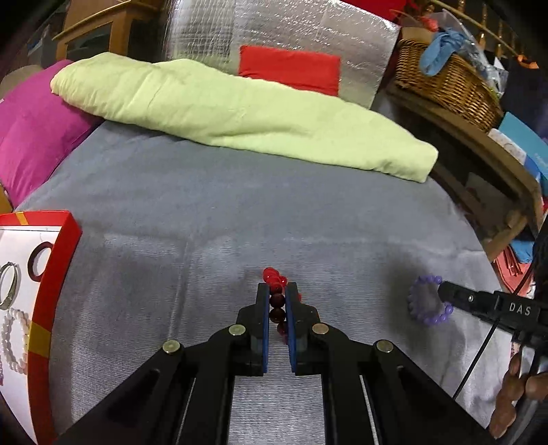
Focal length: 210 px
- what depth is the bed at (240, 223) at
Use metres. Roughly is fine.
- Approximately 0.22 meters
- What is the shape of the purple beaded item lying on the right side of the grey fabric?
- A ring or loop
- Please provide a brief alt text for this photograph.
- Robot gripper over beads on grey fabric
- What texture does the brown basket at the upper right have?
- A woven, wicker-like texture
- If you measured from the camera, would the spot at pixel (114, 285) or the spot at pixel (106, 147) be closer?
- The spot at pixel (114, 285)
